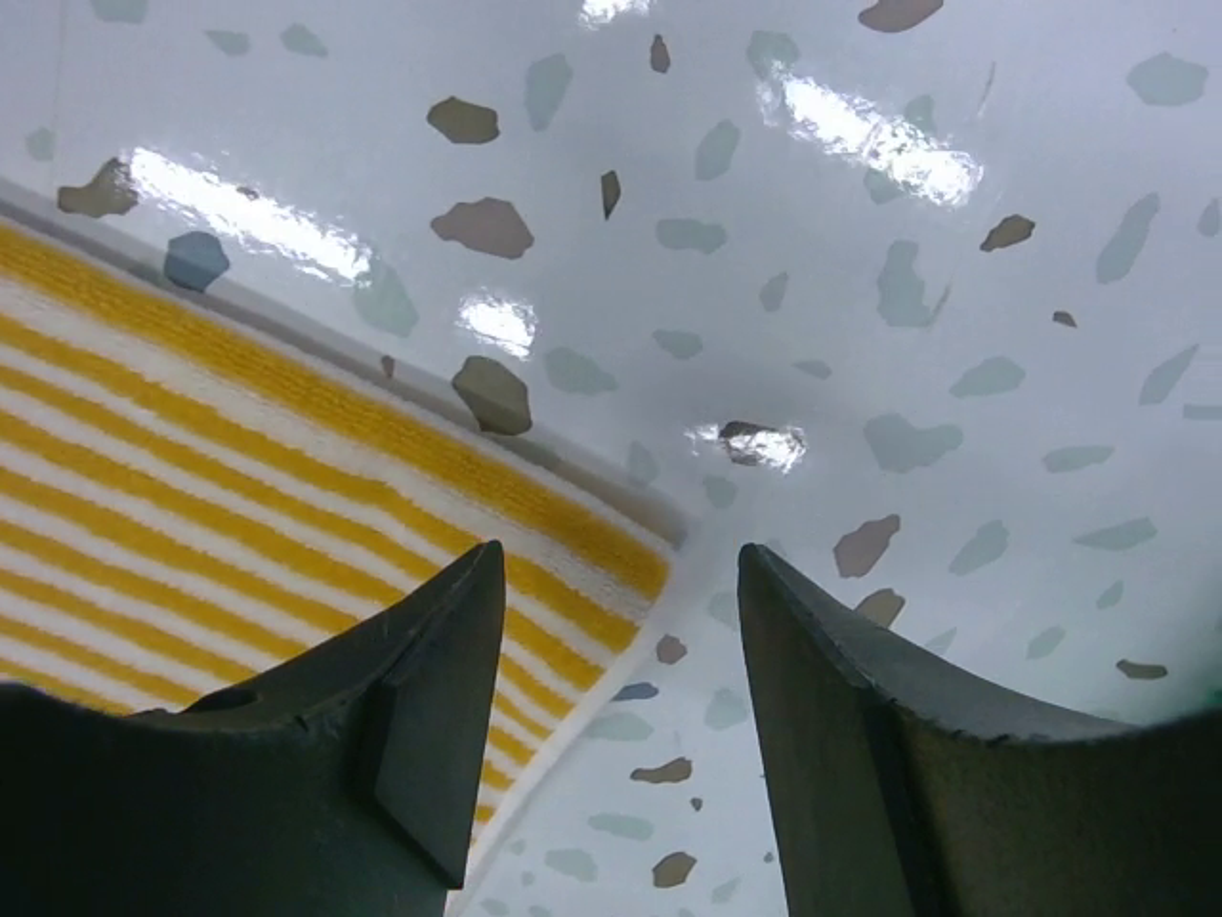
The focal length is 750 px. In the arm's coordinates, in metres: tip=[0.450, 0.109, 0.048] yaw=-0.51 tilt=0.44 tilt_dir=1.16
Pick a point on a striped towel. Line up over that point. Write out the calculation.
Striped towel: at (218, 497)
Where the gripper would land: (627, 482)
Offset right in the image: about -0.098 m
Offset up in the image: about -0.002 m
Image right, in the arm's axes = (cos(yaw), sin(yaw)) = (cos(-0.51), sin(-0.51)) = (0.873, -0.488)
Image up, in the arm's axes = (-sin(yaw), cos(yaw)) = (0.488, 0.873)
Move = offset right * image right + offset up * image up = -0.098 * (0.873, -0.488) + (-0.002) * (0.488, 0.873) = (-0.087, 0.046) m
Target = tip + move = (0.450, 0.109) + (-0.087, 0.046) = (0.363, 0.155) m
Length of the move = sqrt((-0.087)^2 + 0.046^2) = 0.098 m
Lined up already (within 0.02 m)? 0.098 >= 0.02, so no
